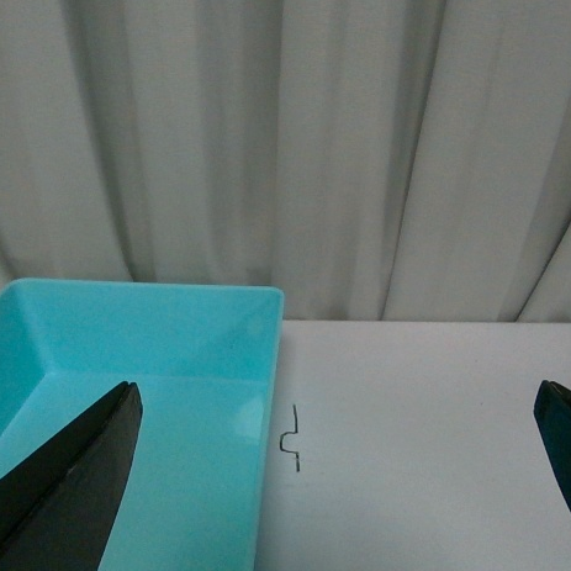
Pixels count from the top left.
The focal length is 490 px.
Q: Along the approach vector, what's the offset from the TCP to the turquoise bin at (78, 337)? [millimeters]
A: 293 millimeters in the pointing direction.
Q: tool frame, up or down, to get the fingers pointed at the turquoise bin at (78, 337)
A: Move down.
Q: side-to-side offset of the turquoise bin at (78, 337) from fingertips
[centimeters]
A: It's 20.1 centimeters to the left.
